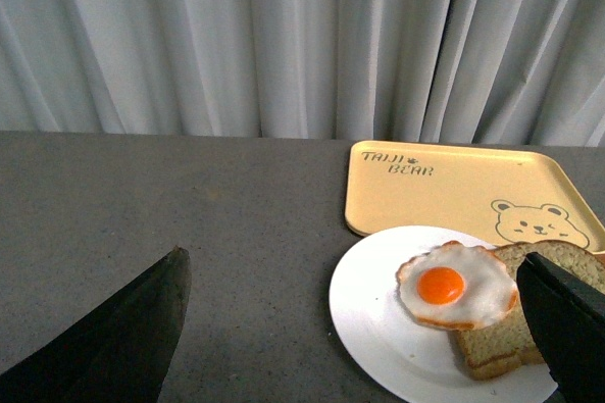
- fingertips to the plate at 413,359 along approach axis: 5.4 inches
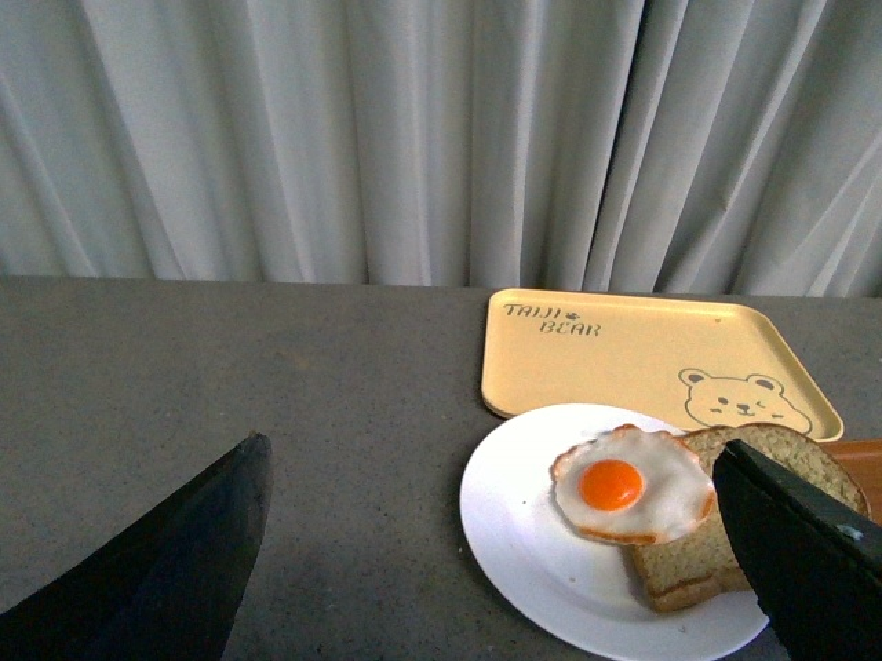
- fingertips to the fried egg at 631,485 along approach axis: 7.3 inches
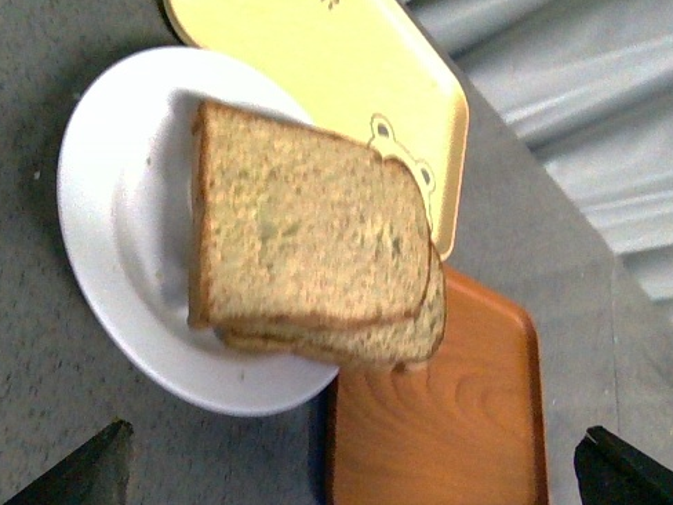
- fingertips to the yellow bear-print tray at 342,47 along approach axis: 16.4 inches
